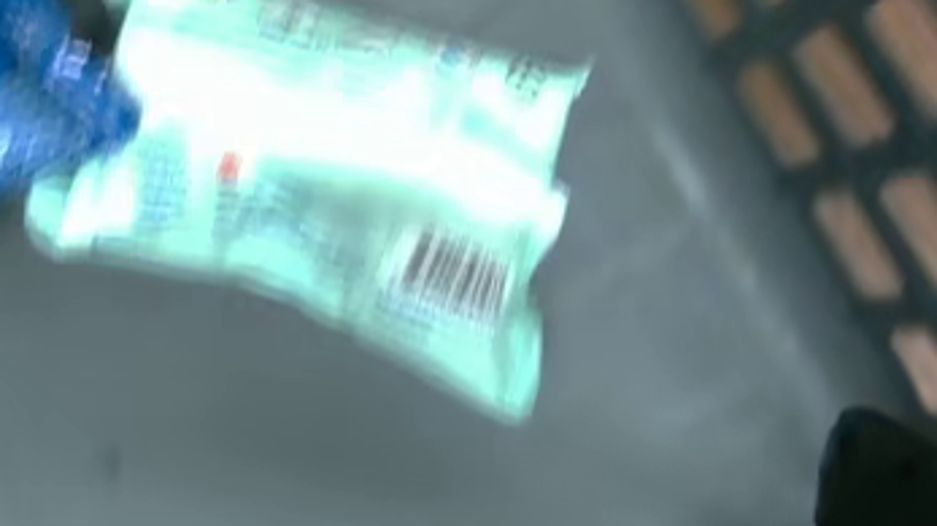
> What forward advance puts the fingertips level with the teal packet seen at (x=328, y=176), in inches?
4.3 inches.
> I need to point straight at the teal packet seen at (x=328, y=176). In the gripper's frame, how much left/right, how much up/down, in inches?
Left 0.2 inches, down 0.9 inches.
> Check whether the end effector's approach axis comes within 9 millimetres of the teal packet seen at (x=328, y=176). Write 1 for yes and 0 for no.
0
